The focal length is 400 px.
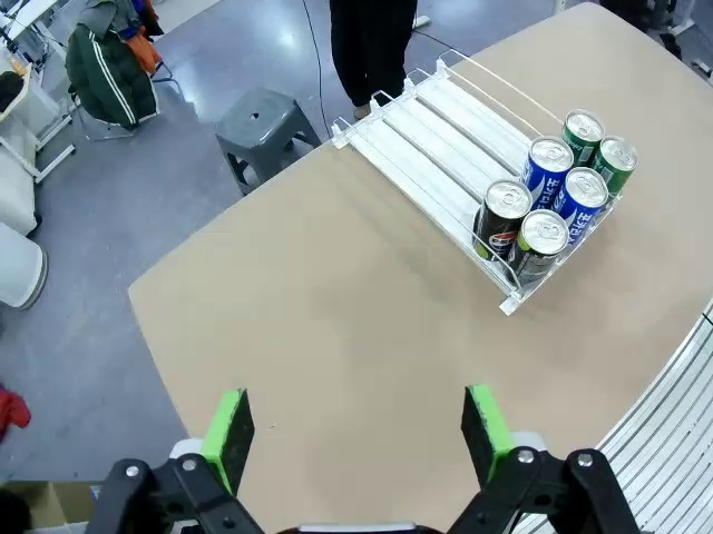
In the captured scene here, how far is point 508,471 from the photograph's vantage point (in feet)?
0.303

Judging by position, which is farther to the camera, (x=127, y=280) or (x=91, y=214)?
(x=91, y=214)

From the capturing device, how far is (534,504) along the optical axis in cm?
9.0

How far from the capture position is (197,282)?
0.572 meters

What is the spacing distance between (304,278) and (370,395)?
0.599 ft

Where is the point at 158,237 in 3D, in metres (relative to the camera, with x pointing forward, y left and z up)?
(1.715, 0.931, 0.154)

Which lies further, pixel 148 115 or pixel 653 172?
pixel 148 115

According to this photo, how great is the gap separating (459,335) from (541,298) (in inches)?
4.77

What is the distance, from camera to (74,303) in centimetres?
164.9

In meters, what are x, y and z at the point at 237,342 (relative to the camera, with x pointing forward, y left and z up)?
(0.527, 0.164, -0.099)

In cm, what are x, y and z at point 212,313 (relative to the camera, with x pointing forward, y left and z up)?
(55.0, 20.9, -6.2)

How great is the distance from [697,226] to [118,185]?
2.374m

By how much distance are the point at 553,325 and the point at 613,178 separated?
0.200m

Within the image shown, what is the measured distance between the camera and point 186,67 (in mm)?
2215

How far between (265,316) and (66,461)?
5.462ft

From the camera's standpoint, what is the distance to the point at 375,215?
0.565m

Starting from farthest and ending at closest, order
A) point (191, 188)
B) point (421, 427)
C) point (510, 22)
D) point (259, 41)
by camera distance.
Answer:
point (259, 41) → point (510, 22) → point (191, 188) → point (421, 427)

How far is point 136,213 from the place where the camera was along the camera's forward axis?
1.791 meters

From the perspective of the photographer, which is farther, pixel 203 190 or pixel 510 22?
pixel 510 22

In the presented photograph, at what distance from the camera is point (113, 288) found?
5.396 ft

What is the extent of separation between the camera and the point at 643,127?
0.552 m

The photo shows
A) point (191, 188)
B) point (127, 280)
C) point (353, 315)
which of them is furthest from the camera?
point (191, 188)

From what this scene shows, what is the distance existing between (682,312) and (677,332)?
0.106 ft
